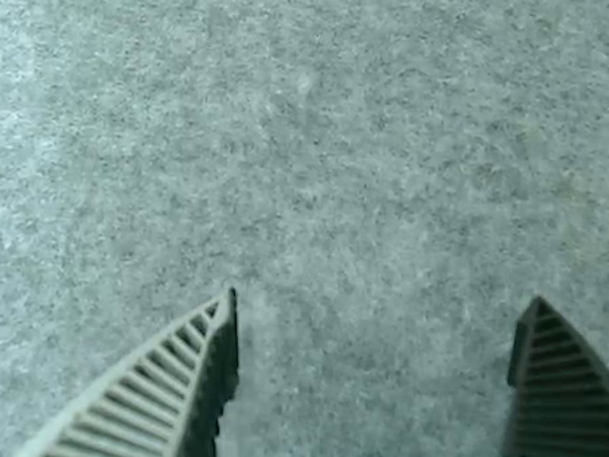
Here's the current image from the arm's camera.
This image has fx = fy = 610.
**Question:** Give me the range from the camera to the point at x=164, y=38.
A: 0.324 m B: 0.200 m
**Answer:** B

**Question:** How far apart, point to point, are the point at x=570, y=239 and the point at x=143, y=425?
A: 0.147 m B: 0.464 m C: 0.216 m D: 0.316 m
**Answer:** A

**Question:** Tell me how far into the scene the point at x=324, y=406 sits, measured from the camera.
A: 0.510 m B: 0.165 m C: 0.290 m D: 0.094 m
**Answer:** B

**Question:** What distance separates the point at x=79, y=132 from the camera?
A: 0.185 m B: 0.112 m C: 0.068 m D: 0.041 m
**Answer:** A

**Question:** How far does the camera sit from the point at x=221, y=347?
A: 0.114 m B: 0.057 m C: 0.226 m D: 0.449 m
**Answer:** A

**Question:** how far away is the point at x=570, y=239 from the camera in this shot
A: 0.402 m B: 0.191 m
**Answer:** B

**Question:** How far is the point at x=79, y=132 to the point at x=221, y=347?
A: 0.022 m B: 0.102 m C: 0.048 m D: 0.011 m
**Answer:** B

